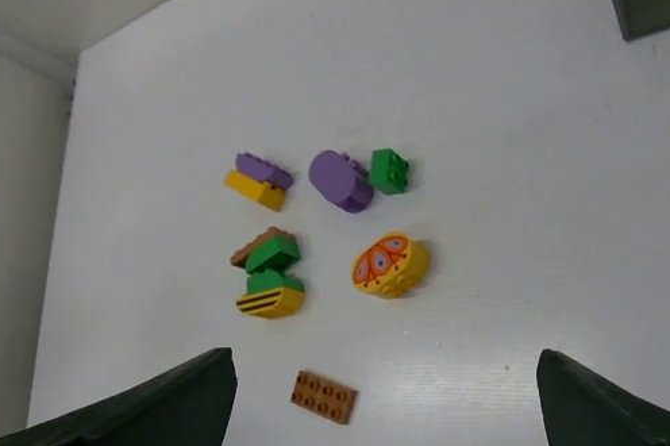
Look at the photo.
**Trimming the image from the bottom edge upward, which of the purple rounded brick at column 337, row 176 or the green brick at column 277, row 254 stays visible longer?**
the purple rounded brick

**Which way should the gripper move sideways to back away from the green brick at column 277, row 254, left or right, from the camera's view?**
right

